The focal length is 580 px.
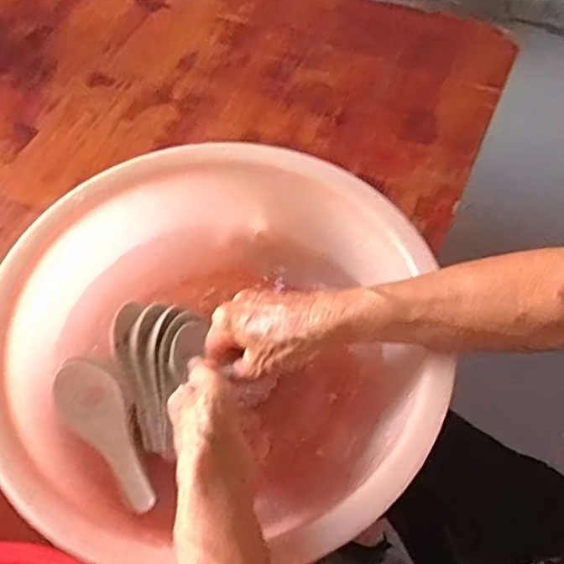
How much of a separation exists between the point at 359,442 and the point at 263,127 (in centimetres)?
36.8

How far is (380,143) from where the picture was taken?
63.0cm

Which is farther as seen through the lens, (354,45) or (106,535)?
(354,45)

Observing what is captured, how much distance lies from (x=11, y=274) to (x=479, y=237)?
4.141ft

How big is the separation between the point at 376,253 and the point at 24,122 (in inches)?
17.53

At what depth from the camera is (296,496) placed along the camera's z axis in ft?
1.427

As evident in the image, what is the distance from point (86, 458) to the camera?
41.6 centimetres

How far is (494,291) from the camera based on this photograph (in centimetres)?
34.6

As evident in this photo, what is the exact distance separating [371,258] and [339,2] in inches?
16.93

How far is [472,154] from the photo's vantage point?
2.025 feet

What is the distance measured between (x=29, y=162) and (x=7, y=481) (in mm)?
395

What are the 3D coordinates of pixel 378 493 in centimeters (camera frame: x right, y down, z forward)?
(5.9, 13.0, 35.0)

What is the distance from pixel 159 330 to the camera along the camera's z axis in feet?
1.562

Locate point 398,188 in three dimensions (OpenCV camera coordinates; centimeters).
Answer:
(12.0, -9.6, 59.9)

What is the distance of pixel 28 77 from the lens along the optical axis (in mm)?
709

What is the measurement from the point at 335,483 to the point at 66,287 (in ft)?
0.925

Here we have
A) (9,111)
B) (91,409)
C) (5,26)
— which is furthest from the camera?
(5,26)

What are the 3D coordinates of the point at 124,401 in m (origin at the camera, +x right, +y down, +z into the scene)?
(-0.124, 0.094, 0.450)

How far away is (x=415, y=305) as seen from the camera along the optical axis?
36.1 centimetres

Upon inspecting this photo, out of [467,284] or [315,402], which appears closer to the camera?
[467,284]

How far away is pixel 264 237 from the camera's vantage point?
0.533 m

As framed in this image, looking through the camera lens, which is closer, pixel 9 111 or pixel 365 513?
pixel 365 513

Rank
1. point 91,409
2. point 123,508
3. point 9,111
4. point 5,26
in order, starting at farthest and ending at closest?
point 5,26, point 9,111, point 91,409, point 123,508
